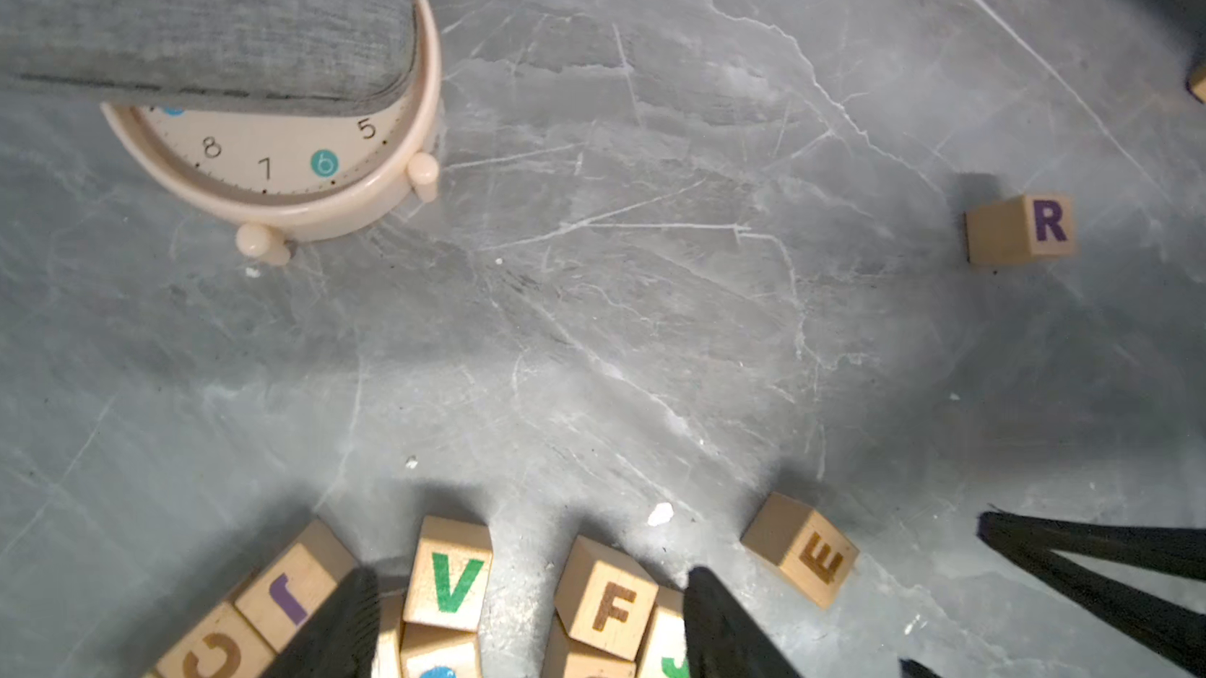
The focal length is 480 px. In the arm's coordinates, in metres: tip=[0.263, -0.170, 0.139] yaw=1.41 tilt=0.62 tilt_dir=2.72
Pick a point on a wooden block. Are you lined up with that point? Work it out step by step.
Wooden block: at (790, 536)
Spot straight below the gripper: (488, 474)
Error right in the picture ≈ 0.135 m
Error up in the picture ≈ -0.027 m
Picture right, in the arm's axes = (cos(yaw), sin(yaw)) = (cos(1.41), sin(1.41)) = (0.160, 0.987)
Picture up, in the arm's axes = (-sin(yaw), cos(yaw)) = (-0.987, 0.160)
Move = error right × picture right + error up × picture up = 0.135 × (0.160, 0.987) + (-0.027) × (-0.987, 0.160) = (0.048, 0.129) m
Goal = tip + move = (0.263, -0.170) + (0.048, 0.129) = (0.311, -0.041) m
Distance to move = √(0.048² + 0.129²) = 0.138 m
Lined up (within 0.02 m)? 0.138 ≥ 0.02, so no
